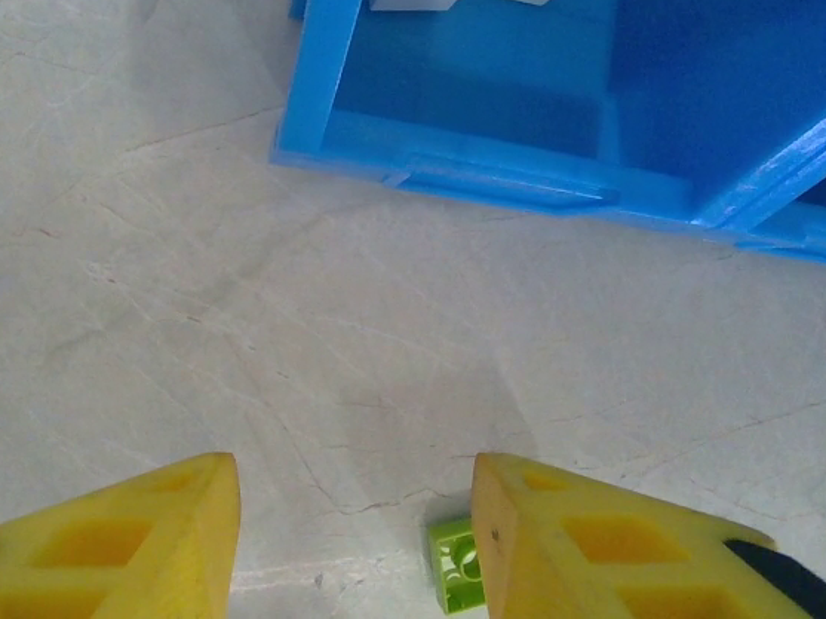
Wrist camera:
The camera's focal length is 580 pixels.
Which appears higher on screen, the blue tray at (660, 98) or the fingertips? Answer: The blue tray at (660, 98)
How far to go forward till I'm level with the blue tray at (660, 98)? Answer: Around 169 mm
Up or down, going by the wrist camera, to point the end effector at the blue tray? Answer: Up
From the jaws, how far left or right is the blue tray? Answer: 124 mm to the right
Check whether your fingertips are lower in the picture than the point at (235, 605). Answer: No
